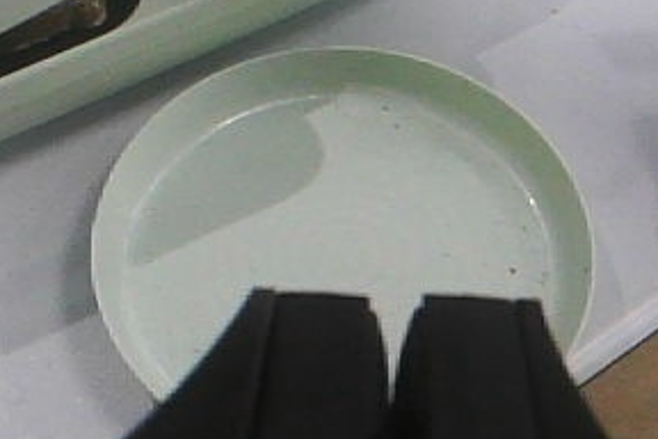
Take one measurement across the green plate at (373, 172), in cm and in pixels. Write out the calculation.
Real size ~ 18.4 cm
Opposite edges: (91, 240), (572, 181)
Size in pixels = sqrt((572 - 91)**2 + (240 - 181)**2) = 485 px
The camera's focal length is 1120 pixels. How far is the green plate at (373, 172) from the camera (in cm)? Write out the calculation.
Distance from the camera = focal length * real size / size in pixels = 1120 * 18.4 / 485 = 42.5 cm
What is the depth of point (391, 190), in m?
0.450
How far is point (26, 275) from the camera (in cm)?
41.8
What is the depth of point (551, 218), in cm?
44.2
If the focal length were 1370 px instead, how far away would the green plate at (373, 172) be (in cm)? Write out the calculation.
Distance from the camera = focal length * real size / size in pixels = 1370 * 18.4 / 485 = 52.0 cm
